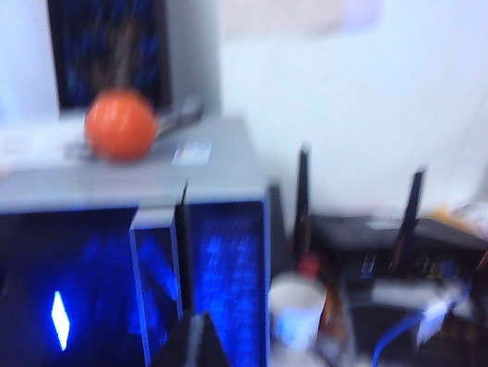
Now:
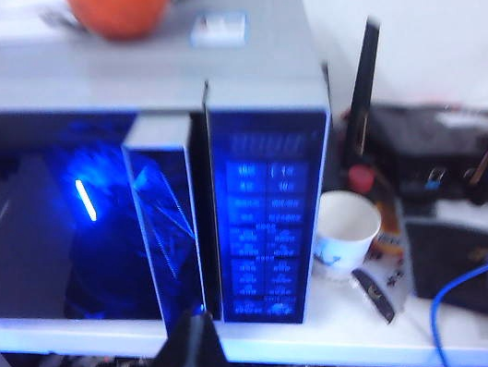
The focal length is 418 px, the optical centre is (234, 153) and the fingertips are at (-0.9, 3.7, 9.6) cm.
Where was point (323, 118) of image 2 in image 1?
[263, 206]
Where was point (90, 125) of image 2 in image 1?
[103, 217]
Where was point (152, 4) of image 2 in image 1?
[146, 138]
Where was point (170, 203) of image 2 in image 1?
[161, 270]
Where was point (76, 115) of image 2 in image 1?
[93, 210]
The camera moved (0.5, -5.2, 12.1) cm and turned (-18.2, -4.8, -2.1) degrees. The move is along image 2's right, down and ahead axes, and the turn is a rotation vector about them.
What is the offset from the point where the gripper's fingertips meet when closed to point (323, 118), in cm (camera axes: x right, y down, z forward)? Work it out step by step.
Same point in image 1: (263, 206)
Lens distortion: small
With the camera's turn undone = (263, 206) rotated by (18.2, 4.8, 2.1) degrees = (300, 73)
Disparity in y = 73 - 118 = -45 px
Pixels from centre = 73 - 153 = -80 px
Depth = (focal length * move down - pixels from centre * move ahead) / disparity = (418 * (-5.2) - (-80) * 12.1) / (-45) = (-2173.6 - (-968)) / (-45) = -1205.6 / (-45) = 26.8 cm
Right of the camera = (x - centre x) * depth / focal length = (323 - 234) * 26.8 / 418 = 5.7 cm
Down from the camera = (y - centre y) * depth / focal length = (118 - 153) * 26.8 / 418 = -2.2 cm
Offset = (right, down, depth) - fingertips = (5.7, -2.2, 26.8) - (-0.9, 3.7, 9.6) = (6.6, -5.9, 17.2) cm
If I closed now, would that point be between the fingertips? no
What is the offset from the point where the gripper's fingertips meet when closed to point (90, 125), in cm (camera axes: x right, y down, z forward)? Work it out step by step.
Same point in image 1: (103, 217)
Lens distortion: small
With the camera's turn undone = (103, 217) rotated by (18.2, 4.8, 2.1) degrees = (141, 79)
Disparity in x = 141 - 90 = 51 px
Pixels from centre = 141 - 234 = -93 px
Depth = (focal length * move right - pixels from centre * move ahead) / disparity = (418 * 0.5 - (-93) * 12.1) / 51 = (209 - (-1125.3)) / 51 = 1334.3 / 51 = 26.2 cm
Right of the camera = (x - centre x) * depth / focal length = (90 - 234) * 26.2 / 418 = -9.0 cm
Down from the camera = (y - centre y) * depth / focal length = (125 - 153) * 26.2 / 418 = -1.8 cm
Offset = (right, down, depth) - fingertips = (-9.0, -1.8, 26.2) - (-0.9, 3.7, 9.6) = (-8.1, -5.5, 16.6) cm
If I closed now, would that point be between the fingertips? no
